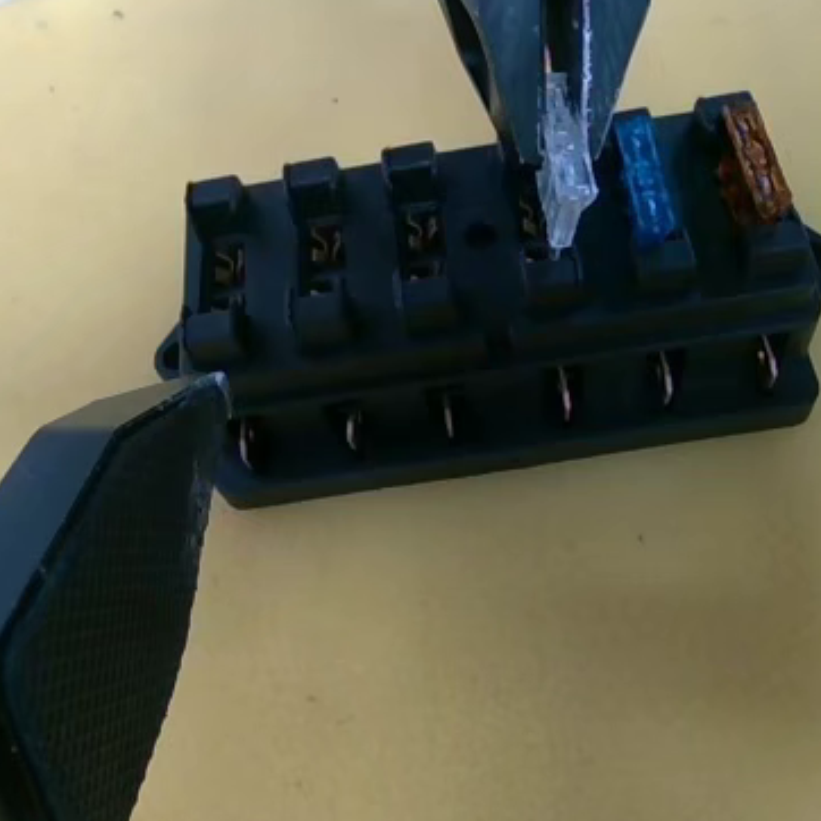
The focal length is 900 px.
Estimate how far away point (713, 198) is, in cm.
13.0
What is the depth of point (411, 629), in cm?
13.0
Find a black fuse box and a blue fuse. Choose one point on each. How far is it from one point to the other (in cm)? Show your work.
Black fuse box: pixel (388, 311), depth: about 12.5 cm
Blue fuse: pixel (652, 198), depth: about 12.2 cm
Gap across the image: about 3.9 cm
Depth gap = 12.5 - 12.2 = 0.3 cm
Straight-line distance = sqrt(gap across the image^2 + depth gap^2) = sqrt(3.9^2 + 0.3^2) = 3.9 cm
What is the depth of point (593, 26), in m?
0.104
